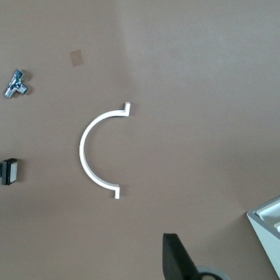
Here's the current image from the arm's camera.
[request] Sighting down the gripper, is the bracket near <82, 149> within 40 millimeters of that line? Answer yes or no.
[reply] yes
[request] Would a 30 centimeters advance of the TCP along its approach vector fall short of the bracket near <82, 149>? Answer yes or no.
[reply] yes
